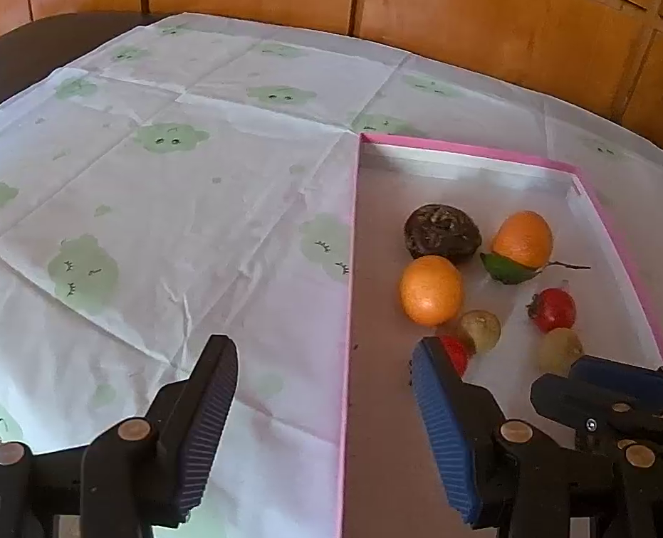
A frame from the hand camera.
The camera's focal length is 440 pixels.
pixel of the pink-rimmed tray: (602, 271)
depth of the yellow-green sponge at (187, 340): Not in the image.
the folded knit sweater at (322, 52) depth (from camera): Folded knit sweater not visible.
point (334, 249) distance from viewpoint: 0.28 m.
